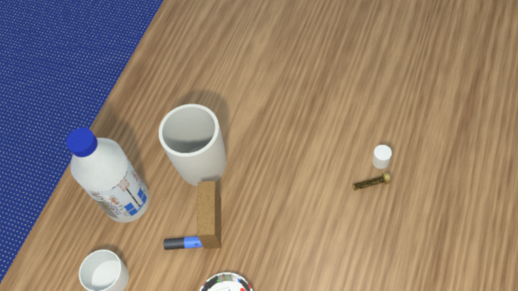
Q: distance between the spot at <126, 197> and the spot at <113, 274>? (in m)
About 0.101 m
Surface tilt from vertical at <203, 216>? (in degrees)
About 90 deg
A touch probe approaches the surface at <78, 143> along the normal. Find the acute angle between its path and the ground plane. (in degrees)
About 90 deg
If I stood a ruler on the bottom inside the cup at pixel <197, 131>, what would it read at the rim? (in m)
About 0.094 m
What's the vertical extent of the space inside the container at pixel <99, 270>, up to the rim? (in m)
About 0.034 m
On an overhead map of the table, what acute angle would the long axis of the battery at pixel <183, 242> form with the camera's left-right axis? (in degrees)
About 3 deg
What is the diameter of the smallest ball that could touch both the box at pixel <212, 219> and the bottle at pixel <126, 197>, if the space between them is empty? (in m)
About 0.075 m
